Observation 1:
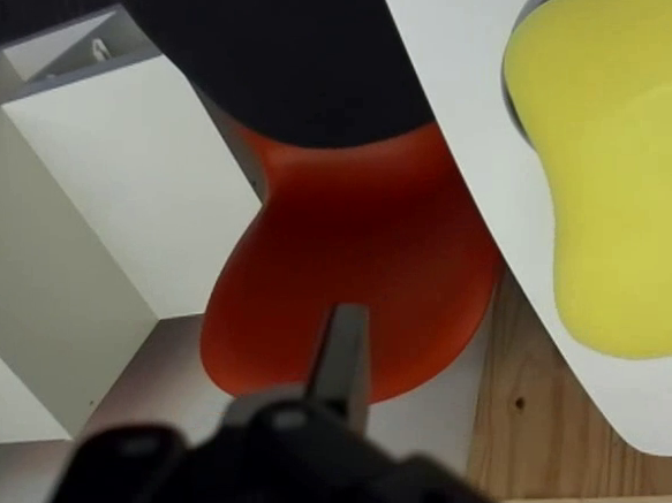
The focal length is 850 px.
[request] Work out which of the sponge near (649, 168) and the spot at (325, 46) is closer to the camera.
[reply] sponge near (649, 168)
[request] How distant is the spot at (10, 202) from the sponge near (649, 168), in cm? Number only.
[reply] 104.2
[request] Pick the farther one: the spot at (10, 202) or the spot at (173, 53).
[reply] spot at (10, 202)
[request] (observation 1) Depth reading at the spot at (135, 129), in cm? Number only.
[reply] 122.8
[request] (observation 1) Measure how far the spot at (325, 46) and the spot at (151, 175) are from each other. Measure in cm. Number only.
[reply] 39.6
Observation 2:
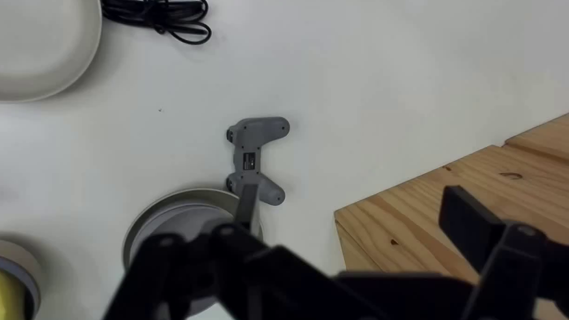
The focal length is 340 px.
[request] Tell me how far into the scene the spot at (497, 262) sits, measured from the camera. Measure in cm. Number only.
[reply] 9.2
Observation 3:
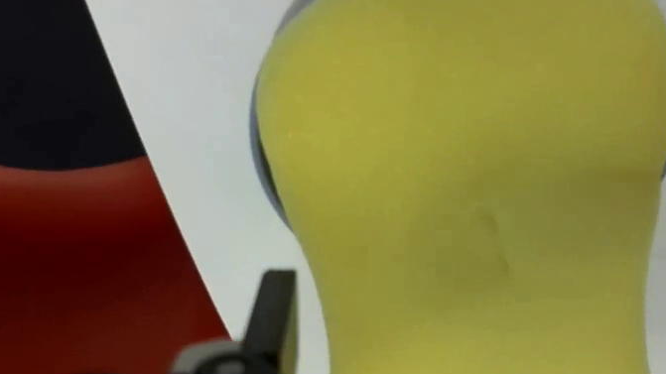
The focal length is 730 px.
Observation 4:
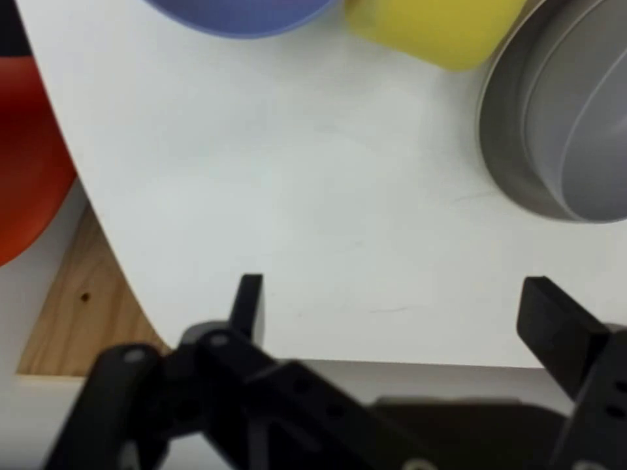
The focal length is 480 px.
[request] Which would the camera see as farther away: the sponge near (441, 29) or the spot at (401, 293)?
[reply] spot at (401, 293)
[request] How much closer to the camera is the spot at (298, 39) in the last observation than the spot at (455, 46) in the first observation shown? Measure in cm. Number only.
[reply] 25.1
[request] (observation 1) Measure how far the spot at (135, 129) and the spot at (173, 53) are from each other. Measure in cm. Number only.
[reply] 18.1
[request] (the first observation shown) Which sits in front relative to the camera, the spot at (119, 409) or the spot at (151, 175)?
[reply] spot at (151, 175)
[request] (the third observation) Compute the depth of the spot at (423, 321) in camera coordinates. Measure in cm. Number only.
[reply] 22.9
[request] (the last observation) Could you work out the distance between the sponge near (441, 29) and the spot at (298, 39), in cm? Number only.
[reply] 14.1
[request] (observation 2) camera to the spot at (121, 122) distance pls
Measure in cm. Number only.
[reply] 49.7
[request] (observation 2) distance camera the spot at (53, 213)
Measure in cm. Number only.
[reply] 51.0
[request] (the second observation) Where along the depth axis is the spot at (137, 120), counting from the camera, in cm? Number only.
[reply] 50.3
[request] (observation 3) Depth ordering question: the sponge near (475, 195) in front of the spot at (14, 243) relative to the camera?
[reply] yes
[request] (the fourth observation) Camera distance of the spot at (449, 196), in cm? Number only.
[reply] 45.5
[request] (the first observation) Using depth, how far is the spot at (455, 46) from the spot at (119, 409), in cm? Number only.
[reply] 107.0
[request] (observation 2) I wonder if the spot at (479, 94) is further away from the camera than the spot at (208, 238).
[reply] yes
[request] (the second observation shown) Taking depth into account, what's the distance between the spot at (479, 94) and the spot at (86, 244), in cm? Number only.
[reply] 76.8
